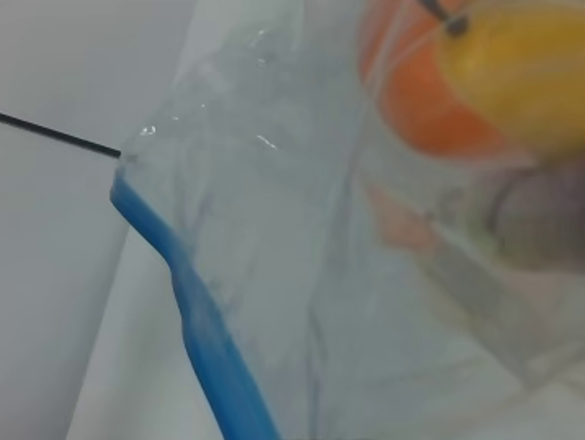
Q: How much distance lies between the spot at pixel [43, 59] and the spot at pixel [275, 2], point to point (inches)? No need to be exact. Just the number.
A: 9
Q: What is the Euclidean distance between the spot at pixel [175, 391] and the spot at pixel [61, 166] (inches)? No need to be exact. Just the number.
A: 11
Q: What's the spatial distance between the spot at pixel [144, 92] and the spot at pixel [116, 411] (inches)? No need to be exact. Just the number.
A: 10
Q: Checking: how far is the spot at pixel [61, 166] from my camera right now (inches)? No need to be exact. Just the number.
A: 31
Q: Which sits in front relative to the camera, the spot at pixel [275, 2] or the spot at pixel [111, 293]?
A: spot at pixel [275, 2]
